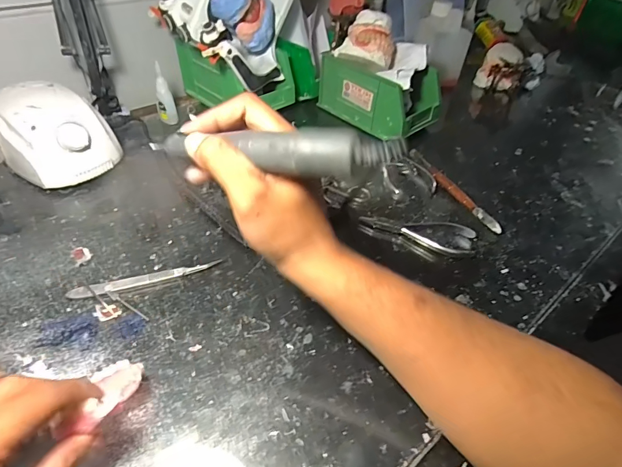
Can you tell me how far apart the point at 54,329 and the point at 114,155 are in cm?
23.7

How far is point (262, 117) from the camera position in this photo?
0.26 meters

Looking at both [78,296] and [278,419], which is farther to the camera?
[78,296]

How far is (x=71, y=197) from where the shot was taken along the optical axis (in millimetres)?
458

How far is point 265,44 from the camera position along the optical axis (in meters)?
0.56

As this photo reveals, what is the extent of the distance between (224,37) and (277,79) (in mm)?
131

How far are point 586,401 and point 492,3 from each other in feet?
3.72

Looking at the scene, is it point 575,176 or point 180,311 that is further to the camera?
point 575,176

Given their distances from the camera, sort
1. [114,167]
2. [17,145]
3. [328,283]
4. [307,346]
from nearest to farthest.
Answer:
[328,283] → [307,346] → [17,145] → [114,167]

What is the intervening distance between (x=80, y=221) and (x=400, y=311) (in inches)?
14.19

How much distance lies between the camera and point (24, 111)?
17.40 inches

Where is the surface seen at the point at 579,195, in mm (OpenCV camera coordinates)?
(352, -50, 515)

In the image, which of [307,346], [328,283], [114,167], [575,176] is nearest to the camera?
[328,283]

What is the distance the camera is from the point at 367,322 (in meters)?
0.26

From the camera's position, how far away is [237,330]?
0.34 metres

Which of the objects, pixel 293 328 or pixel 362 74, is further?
pixel 362 74

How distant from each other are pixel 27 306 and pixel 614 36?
1458 mm

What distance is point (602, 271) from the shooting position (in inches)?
16.79

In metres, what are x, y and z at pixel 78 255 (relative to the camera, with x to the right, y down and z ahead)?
(-0.230, 0.022, 0.388)

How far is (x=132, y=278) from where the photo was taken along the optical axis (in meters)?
0.37

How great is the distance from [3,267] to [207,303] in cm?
20.3

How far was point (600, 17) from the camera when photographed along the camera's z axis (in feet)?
3.61

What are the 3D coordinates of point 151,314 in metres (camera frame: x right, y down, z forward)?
(-0.141, 0.071, 0.348)
